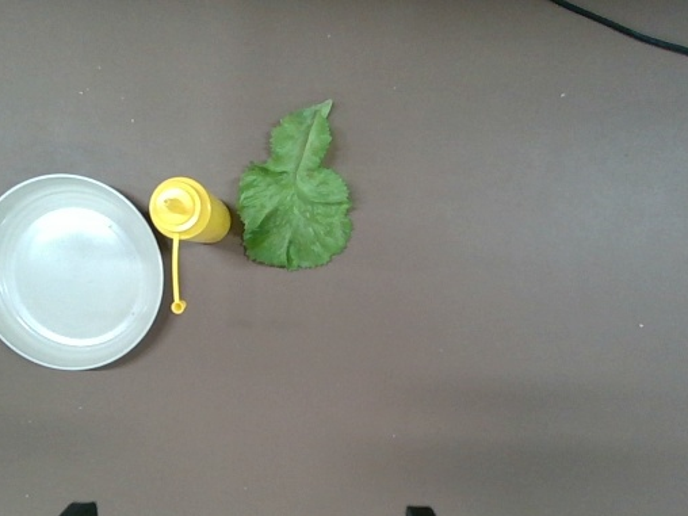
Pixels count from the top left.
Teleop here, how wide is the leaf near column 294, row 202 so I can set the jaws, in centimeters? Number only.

10.3

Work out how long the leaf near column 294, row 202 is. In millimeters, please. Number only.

144

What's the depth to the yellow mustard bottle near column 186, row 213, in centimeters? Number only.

39.4

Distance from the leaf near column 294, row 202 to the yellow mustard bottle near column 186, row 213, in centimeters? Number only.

16.3

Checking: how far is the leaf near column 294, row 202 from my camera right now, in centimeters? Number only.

52.9

